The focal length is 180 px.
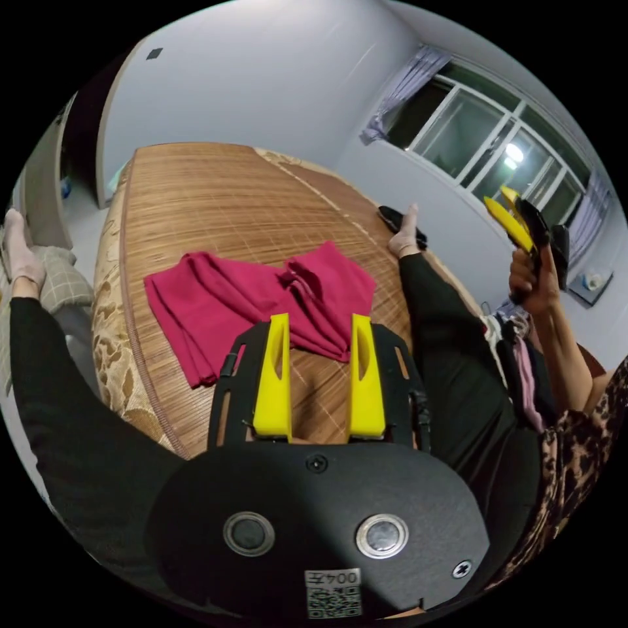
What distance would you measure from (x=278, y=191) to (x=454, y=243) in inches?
83.41

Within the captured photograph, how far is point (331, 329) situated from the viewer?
1.198 feet

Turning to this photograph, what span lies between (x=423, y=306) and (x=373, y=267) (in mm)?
241

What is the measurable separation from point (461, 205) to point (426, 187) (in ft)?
1.638

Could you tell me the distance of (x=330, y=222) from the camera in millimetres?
741

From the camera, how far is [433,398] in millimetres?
354

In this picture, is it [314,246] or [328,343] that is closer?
[328,343]

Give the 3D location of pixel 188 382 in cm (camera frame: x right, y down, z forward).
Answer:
(-18.1, 9.0, 22.0)

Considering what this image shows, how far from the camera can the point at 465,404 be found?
292 mm

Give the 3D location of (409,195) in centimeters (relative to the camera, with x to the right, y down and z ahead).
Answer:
(120.8, -158.0, 185.9)

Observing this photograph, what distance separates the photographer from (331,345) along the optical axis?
356mm

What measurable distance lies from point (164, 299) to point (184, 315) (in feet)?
0.151

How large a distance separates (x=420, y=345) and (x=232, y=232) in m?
0.619

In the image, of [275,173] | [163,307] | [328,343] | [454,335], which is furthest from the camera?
[275,173]

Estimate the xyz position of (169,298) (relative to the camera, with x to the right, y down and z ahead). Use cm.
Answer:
(-24.1, -3.4, 24.8)

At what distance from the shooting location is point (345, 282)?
0.494 meters

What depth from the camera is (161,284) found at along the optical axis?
246 mm

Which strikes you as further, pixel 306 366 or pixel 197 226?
pixel 197 226

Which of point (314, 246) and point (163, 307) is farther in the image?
point (314, 246)

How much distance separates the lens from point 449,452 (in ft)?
0.806

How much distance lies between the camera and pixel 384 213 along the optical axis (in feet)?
4.021

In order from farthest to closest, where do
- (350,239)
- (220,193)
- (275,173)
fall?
(275,173)
(350,239)
(220,193)

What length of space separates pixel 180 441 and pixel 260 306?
252 mm
